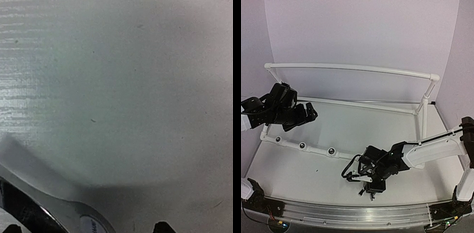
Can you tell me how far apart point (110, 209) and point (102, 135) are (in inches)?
1.34

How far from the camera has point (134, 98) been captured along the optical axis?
0.099 meters

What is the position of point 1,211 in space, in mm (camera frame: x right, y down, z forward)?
(-51, 43, 97)

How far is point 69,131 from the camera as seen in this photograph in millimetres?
97

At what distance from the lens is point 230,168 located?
0.375 feet

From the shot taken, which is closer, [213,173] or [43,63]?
[43,63]

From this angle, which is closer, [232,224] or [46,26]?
[46,26]

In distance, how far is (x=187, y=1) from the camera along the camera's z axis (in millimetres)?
98

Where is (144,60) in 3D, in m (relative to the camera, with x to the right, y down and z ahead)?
(0.012, -0.023, 0.098)

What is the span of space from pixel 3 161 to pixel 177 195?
0.080 metres

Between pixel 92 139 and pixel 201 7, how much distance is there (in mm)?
76

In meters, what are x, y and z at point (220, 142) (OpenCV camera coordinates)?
(0.050, 0.013, 0.111)

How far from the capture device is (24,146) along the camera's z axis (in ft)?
0.308

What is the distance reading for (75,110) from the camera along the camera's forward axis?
9.6cm

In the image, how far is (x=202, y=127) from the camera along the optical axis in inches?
4.22

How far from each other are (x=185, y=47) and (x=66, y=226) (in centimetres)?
8.5

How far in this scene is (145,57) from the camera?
9.8cm

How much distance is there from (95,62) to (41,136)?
36 mm

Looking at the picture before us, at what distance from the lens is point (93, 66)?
9.5 cm

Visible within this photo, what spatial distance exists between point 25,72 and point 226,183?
109 mm
